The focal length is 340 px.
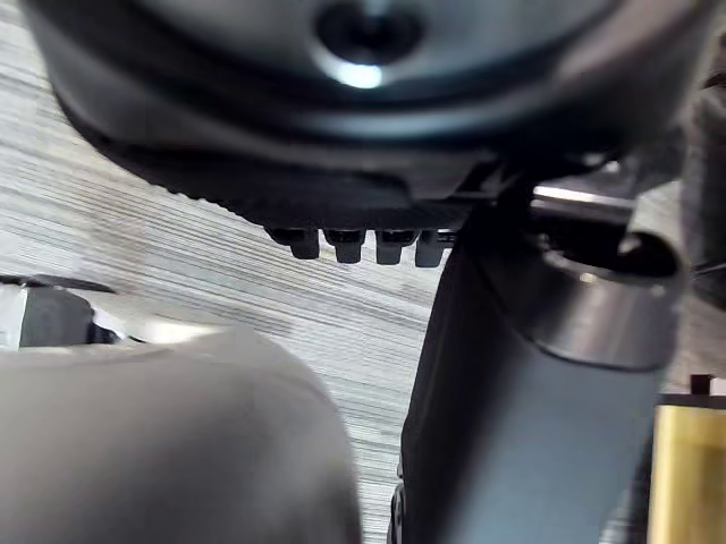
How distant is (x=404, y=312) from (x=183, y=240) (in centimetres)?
34.7

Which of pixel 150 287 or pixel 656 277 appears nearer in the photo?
pixel 656 277

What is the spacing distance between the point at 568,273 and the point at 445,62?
2.9cm

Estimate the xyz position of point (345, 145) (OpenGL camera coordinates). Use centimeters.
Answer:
(-0.4, 2.1, -4.8)

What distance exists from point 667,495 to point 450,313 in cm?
86.3

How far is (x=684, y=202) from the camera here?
0.844 meters

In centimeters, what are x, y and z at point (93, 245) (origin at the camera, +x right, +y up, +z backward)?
(-36.1, 5.7, -43.4)

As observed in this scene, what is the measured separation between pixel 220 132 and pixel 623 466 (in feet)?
0.229

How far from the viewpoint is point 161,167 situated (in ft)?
0.192

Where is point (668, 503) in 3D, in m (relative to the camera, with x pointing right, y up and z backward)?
(0.545, -0.397, -0.616)

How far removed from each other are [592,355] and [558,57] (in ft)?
0.112

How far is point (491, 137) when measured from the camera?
0.147ft

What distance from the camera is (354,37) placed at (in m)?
0.038

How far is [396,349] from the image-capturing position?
0.556 metres

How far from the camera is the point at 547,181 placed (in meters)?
0.050

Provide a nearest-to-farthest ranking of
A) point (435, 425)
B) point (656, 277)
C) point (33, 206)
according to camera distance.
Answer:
point (656, 277)
point (435, 425)
point (33, 206)

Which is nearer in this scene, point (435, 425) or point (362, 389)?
point (435, 425)

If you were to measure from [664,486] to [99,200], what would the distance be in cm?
104.9

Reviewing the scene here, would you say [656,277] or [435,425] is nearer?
[656,277]

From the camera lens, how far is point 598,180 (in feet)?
0.158

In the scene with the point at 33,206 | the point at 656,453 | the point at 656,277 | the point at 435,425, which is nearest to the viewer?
the point at 656,277

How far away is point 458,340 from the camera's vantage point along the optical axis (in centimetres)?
5.5

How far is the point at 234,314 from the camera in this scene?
47.7cm
